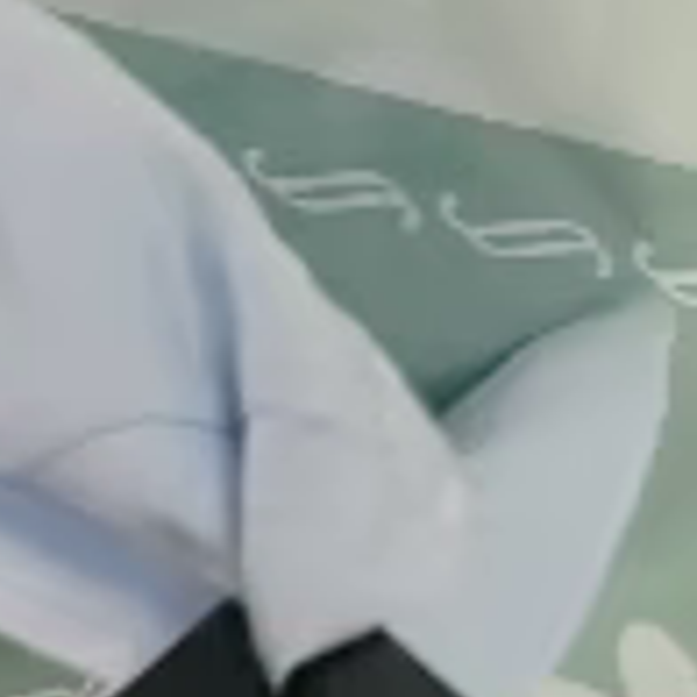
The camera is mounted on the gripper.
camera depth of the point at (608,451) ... 0.307 meters
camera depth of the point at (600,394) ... 0.303 meters
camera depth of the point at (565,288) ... 0.300 meters
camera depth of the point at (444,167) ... 0.293 meters
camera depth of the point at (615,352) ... 0.302 meters
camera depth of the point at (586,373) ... 0.302 meters
